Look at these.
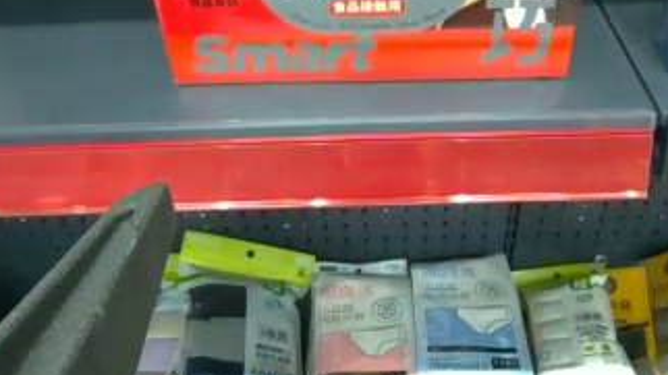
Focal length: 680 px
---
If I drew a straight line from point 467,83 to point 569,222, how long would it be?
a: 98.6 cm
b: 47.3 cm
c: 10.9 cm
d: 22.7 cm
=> b
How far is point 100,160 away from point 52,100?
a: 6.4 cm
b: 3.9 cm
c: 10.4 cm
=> a
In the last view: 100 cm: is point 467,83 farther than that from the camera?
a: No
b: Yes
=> a
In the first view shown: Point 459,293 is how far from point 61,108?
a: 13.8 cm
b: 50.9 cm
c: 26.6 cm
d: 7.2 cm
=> b
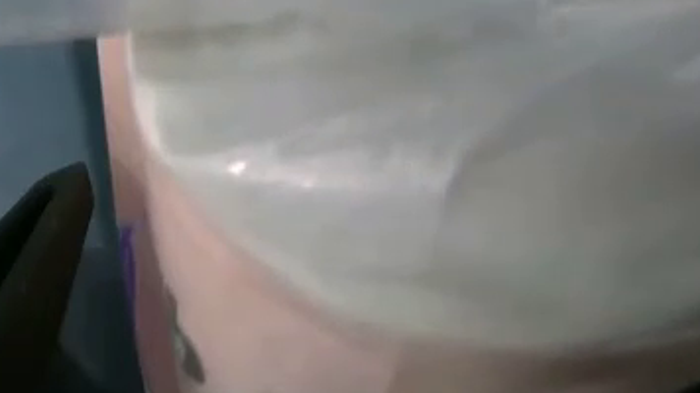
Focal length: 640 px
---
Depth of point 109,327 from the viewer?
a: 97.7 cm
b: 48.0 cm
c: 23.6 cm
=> c
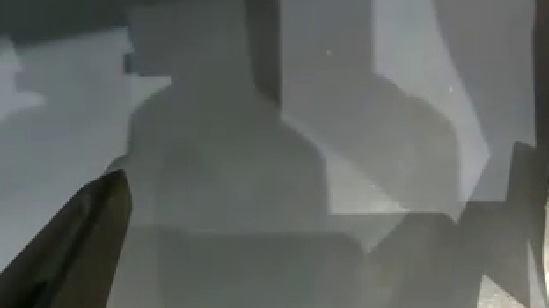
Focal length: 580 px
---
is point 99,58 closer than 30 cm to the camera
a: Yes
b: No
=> a
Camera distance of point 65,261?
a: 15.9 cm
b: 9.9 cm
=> b
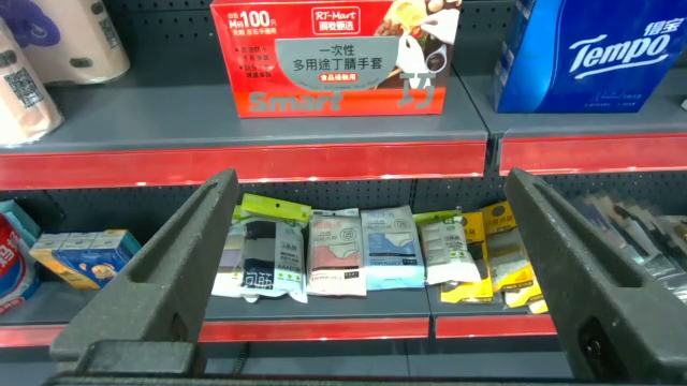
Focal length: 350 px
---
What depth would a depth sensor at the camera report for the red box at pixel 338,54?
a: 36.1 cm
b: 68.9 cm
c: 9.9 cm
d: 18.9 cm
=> a
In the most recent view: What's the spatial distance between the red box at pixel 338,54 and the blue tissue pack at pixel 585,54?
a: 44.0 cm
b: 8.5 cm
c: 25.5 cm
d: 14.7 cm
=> c
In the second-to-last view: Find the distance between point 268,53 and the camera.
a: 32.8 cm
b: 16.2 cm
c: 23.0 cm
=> b
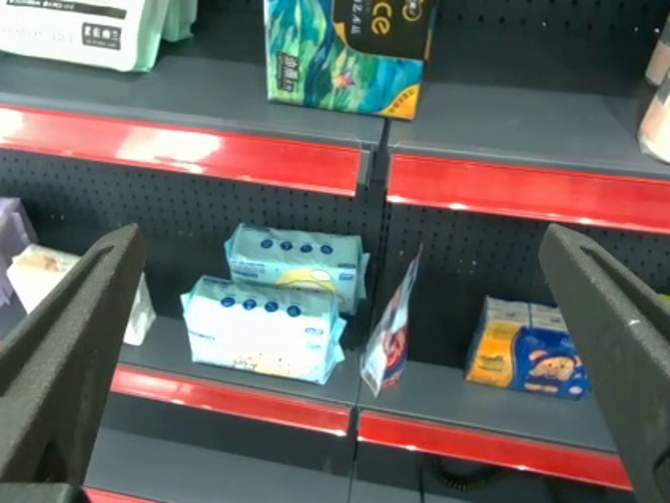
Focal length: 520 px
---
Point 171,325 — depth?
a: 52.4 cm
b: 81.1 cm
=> b
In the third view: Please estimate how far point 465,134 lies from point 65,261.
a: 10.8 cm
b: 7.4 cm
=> a
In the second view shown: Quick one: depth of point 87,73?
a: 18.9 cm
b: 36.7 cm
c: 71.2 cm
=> b
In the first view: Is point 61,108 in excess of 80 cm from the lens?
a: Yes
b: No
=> b
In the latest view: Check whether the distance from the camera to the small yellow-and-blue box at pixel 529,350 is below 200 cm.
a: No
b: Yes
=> b
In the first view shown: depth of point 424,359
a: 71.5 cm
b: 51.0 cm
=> a
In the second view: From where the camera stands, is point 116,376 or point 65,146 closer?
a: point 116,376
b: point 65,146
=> a
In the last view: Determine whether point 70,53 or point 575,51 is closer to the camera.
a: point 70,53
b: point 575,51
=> a
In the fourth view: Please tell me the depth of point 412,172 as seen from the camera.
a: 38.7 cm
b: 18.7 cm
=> a
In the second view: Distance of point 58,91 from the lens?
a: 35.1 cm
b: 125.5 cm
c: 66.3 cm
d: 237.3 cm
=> a
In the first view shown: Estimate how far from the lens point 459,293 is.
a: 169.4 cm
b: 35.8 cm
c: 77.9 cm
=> c
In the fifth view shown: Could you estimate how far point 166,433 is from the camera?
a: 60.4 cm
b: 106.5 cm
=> b
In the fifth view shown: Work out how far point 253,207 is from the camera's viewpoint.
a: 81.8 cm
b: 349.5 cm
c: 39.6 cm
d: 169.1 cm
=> a
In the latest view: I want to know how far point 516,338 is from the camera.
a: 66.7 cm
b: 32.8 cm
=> a
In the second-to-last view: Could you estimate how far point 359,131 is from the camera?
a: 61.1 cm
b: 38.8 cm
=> b
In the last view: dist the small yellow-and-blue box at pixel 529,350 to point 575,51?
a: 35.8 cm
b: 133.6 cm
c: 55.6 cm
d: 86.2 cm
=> a
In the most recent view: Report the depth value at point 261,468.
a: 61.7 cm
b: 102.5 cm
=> b
